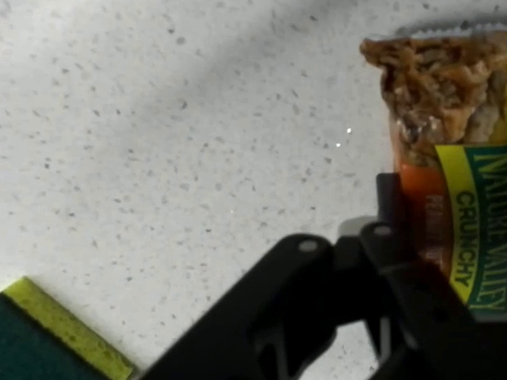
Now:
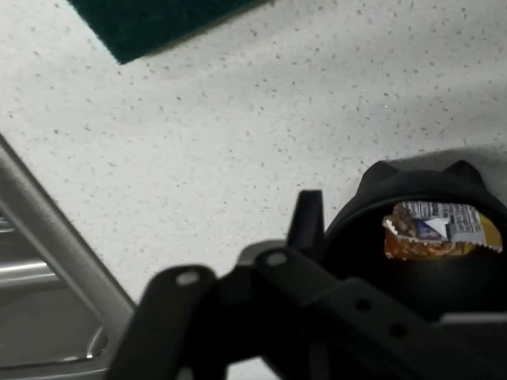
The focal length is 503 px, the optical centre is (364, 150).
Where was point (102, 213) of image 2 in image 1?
out of view
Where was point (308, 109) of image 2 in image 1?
out of view
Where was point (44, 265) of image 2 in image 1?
out of view
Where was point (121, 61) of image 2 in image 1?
out of view
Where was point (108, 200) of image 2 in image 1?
out of view
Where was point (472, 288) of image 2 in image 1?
out of view
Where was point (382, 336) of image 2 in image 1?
on the gripper
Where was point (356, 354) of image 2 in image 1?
on the gripper
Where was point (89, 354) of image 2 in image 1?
out of view
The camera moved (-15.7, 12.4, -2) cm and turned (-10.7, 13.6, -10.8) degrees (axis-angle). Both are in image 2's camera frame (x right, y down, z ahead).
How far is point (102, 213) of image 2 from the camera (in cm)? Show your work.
In image 1: out of view, so can't triangulate
Depth by eye ≈ 36.0 cm
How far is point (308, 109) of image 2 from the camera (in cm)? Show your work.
In image 1: out of view, so can't triangulate
Depth by eye ≈ 29.8 cm
